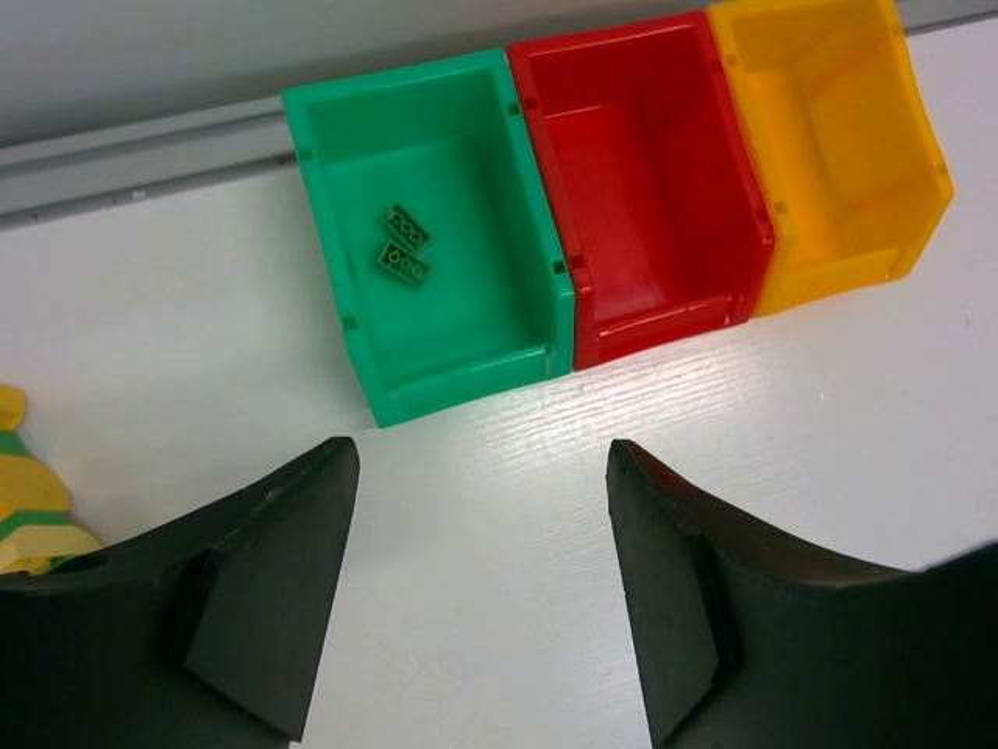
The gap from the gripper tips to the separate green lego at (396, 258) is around 25.0 centimetres.
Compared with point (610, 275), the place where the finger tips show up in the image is lower.
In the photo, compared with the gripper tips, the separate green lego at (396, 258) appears higher.
